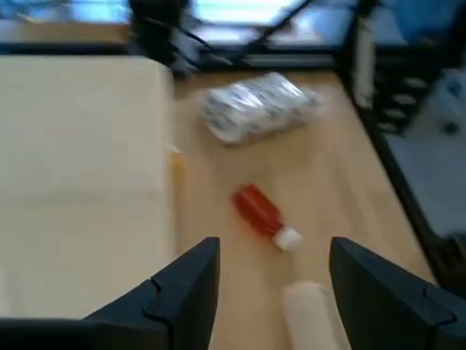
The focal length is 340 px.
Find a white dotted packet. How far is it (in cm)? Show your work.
Pixel: (258, 106)
Endpoints: (205, 121), (313, 92)
Span in the image = sqrt((313 - 205)**2 + (121 - 92)**2) = 112 px
True span ~ 18.5 cm
Depth = focal length * true span / span in the image = 340 * 18.5 / 112 = 56.2 cm
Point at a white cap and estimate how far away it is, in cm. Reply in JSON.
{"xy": [287, 238], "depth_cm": 44.4}
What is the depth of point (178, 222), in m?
0.47
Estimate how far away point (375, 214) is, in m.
0.50
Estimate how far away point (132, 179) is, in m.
0.43
